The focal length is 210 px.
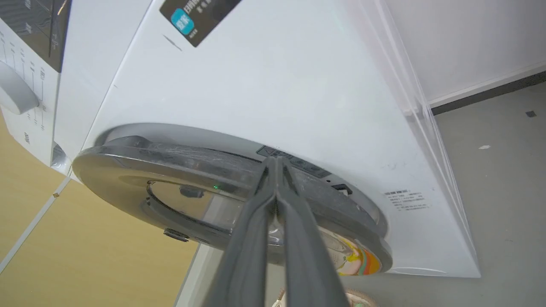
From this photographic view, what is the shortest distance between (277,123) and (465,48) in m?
0.682

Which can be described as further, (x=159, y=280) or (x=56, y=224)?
(x=159, y=280)

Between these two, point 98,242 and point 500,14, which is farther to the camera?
point 98,242

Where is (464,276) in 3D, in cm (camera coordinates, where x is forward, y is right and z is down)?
(42.4, 40.9, 26.7)

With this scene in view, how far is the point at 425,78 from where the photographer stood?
2.052 feet

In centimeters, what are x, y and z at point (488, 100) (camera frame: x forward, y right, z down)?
(62.8, 67.5, -15.6)

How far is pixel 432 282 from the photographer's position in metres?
0.495

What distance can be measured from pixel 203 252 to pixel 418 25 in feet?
4.470

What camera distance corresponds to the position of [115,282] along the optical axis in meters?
0.966

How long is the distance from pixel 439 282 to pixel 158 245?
46.05 inches

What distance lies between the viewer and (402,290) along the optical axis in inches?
20.77

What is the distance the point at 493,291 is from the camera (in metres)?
0.416

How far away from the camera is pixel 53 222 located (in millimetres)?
847

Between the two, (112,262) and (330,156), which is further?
(112,262)

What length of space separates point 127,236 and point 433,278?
3.987 feet

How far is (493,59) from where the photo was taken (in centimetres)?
54.2

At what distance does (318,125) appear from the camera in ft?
0.512

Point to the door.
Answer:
(170, 157)
